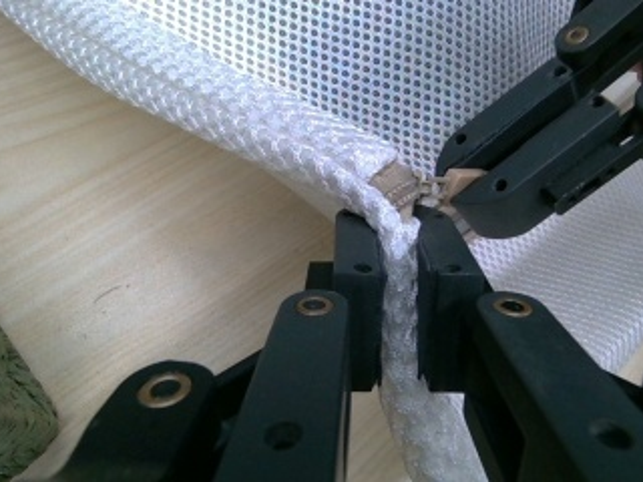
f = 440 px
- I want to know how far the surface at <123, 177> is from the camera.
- 17.9 cm
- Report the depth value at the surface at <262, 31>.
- 16.7 cm
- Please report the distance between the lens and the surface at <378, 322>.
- 8.3 cm
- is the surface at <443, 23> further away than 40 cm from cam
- no
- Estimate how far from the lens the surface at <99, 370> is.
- 14.7 cm
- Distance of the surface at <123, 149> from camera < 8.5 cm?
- no
